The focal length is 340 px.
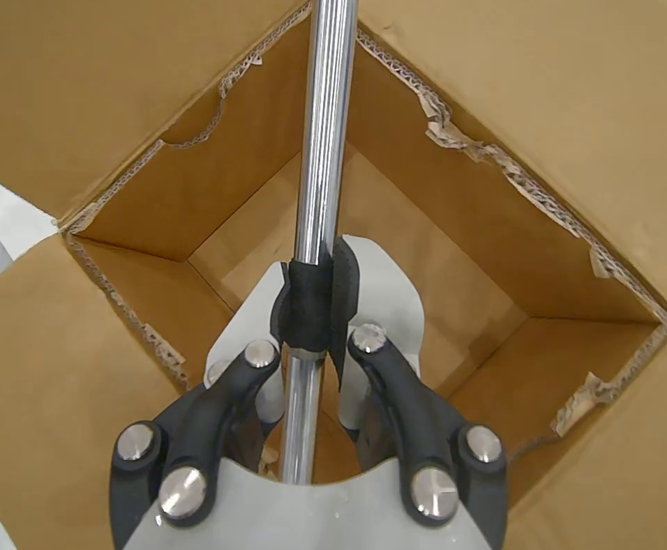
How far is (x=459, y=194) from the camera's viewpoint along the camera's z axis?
0.258m

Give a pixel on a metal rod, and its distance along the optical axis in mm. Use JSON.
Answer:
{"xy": [327, 110], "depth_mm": 117}

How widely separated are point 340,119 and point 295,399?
0.105m

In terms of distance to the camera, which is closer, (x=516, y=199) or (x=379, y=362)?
(x=379, y=362)

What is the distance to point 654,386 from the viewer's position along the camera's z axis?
0.183 meters

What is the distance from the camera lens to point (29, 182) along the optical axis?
0.611 ft

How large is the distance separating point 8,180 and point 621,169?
35.2cm

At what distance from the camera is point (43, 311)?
0.651ft

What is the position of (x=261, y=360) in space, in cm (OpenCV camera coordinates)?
(-1.7, 2.1, 8.4)

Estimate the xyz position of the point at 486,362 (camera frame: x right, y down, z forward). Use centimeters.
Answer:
(14.9, 8.7, 33.7)

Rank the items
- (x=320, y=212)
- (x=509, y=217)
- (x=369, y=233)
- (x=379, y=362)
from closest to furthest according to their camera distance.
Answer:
(x=379, y=362) < (x=320, y=212) < (x=509, y=217) < (x=369, y=233)

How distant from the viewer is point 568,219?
19.2 centimetres

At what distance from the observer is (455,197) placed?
0.881 feet

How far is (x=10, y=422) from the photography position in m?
0.186

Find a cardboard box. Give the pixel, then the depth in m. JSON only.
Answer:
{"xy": [501, 215], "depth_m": 0.235}

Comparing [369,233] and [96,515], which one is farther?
[369,233]

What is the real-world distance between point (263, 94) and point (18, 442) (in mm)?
267

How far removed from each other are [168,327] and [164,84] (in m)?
0.157

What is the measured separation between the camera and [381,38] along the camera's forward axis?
0.200 metres
